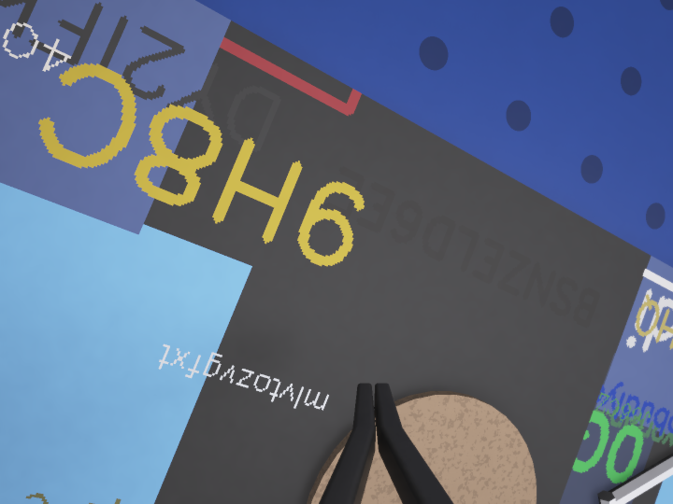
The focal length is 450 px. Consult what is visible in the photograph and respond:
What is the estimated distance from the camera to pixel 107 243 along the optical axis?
0.467 ft

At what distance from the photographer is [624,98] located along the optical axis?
206 millimetres

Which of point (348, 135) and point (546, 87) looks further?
point (546, 87)

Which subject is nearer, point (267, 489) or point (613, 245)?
point (267, 489)

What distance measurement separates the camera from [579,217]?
7.87 inches

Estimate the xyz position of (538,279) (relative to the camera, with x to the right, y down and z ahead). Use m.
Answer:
(0.087, 0.012, 0.195)

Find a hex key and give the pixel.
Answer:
(638,483)

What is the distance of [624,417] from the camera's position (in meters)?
0.22

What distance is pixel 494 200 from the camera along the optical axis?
0.609 ft

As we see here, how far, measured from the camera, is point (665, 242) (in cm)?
22.1

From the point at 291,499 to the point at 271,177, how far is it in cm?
11.8

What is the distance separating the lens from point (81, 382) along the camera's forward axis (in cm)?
14.3

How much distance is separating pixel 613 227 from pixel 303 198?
0.15 m

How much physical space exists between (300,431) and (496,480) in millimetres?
89

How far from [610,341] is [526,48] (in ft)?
0.45

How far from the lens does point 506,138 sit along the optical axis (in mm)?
188

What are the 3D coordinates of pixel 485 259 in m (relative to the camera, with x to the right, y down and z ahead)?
(0.061, 0.003, 0.186)
